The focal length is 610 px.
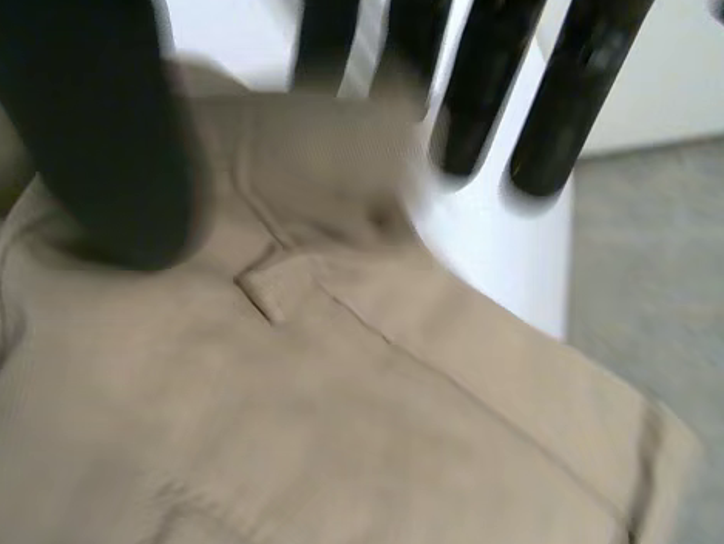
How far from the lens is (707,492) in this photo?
602 mm

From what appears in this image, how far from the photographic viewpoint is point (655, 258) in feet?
2.49

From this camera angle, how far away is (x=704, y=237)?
745 millimetres

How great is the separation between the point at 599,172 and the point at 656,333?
26.5 centimetres

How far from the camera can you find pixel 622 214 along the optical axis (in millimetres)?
815

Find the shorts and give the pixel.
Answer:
(348, 447)

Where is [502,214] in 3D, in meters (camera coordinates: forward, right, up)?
(0.648, 0.147, 0.061)

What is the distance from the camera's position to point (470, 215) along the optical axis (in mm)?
594

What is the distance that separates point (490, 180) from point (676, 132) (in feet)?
1.12

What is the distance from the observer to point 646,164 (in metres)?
0.84

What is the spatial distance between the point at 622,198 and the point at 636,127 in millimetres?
96

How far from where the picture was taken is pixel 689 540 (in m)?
0.59

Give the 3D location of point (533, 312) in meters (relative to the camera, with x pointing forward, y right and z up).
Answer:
(0.685, 0.188, -0.044)

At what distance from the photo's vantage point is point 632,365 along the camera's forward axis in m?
0.70
